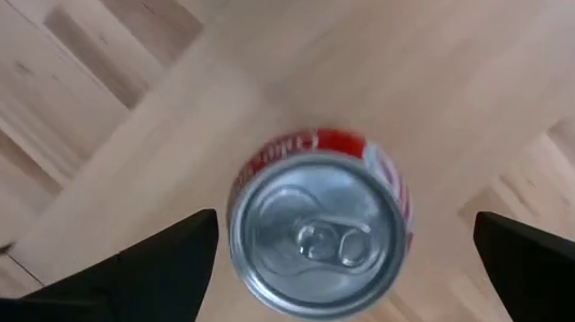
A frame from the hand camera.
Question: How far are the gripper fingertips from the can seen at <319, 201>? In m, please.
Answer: approximately 0.015 m

